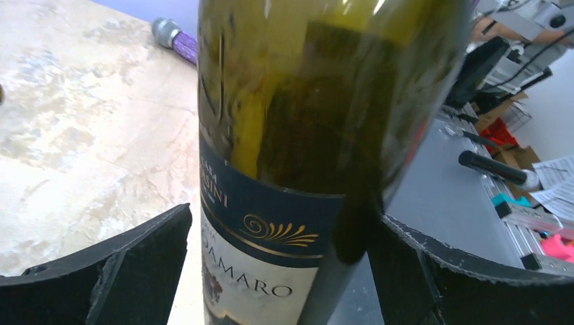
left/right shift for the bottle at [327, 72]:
0.6 inches right
